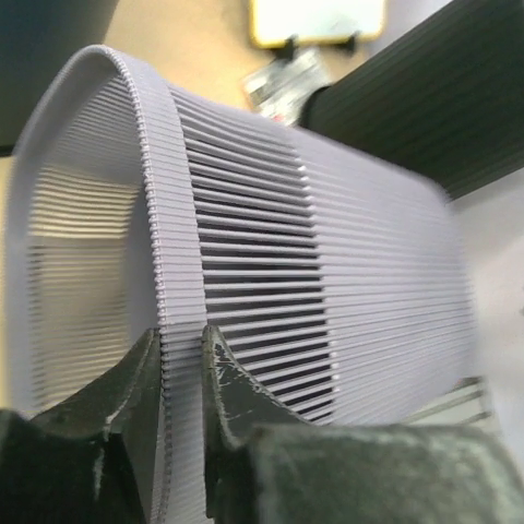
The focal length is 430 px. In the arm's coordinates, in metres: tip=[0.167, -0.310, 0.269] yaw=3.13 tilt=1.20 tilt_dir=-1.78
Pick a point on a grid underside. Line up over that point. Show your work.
Grid underside: at (81, 212)
Where the gripper would land: (182, 337)
Error right in the picture ≈ -0.011 m
Error up in the picture ≈ 0.110 m
Picture right, in the arm's axes = (cos(yaw), sin(yaw)) = (cos(3.13), sin(3.13)) = (-1.000, 0.012)
Picture up, in the arm's axes = (-sin(yaw), cos(yaw)) = (-0.012, -1.000)
Move = error right · picture right + error up · picture up = -0.011 · (-1.000, 0.012) + 0.110 · (-0.012, -1.000) = (0.010, -0.110) m
Target = tip + move = (0.167, -0.310) + (0.010, -0.110) = (0.177, -0.420) m
Length of the move = √(0.010² + (-0.110)²) = 0.110 m
Already lined up (within 0.02 m)? 0.110 ≥ 0.02, so no
